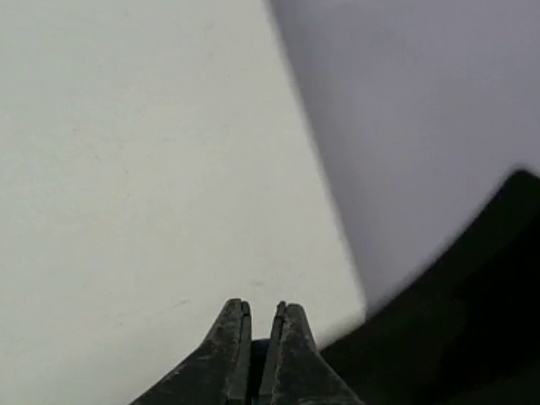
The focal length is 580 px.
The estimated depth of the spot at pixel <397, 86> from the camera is 76.7 cm.
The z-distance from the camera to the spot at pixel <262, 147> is 63.3 cm.
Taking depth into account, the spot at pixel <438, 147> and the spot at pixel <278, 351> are 68.9 cm apart.
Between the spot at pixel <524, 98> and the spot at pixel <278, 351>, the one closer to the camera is the spot at pixel <278, 351>.
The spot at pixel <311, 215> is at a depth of 68.8 cm.
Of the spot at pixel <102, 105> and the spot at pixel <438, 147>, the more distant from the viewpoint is the spot at pixel <438, 147>.
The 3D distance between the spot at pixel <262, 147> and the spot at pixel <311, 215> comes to 10.8 cm.
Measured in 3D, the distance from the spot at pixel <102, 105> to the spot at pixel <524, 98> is 50.4 cm.
